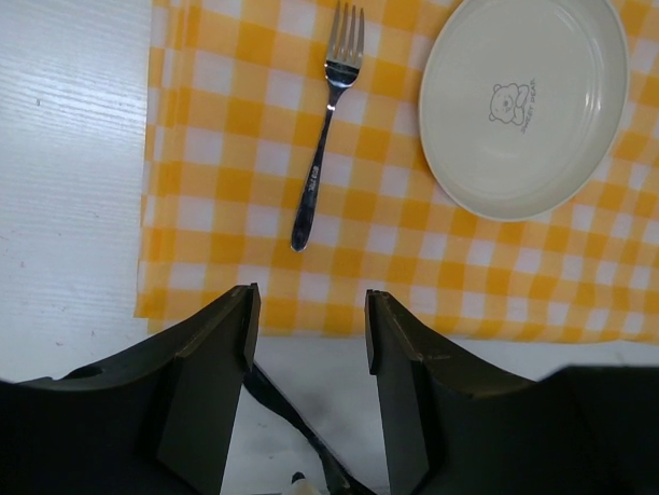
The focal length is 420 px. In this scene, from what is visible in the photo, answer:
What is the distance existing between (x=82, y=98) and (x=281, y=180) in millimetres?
147

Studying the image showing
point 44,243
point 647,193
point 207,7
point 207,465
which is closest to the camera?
point 207,465

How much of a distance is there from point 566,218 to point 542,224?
0.096ft

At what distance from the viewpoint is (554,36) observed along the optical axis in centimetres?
35.2

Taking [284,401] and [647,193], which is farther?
[647,193]

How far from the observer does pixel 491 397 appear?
0.137ft

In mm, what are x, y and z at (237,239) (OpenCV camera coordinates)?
(-72, -6, 331)

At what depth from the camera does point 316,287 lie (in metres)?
0.36

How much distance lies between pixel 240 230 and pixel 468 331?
237 millimetres

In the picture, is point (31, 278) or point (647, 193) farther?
point (647, 193)

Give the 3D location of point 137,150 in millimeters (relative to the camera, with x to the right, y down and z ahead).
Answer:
(-138, -69, 301)

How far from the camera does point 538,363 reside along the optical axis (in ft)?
1.55

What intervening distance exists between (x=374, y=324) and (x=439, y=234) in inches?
10.15

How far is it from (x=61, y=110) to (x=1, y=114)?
3.6 cm

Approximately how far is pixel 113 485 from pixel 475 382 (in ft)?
0.19

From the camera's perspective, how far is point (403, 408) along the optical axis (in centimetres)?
8.6

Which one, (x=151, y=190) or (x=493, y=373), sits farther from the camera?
(x=151, y=190)

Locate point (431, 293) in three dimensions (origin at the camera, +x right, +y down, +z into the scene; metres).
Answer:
(0.093, 0.042, 0.387)

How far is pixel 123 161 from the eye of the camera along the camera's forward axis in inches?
11.83

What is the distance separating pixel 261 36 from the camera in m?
0.29

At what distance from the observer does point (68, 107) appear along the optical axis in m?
0.28

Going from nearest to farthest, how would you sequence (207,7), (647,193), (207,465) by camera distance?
1. (207,465)
2. (207,7)
3. (647,193)

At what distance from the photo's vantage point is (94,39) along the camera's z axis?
10.83 inches
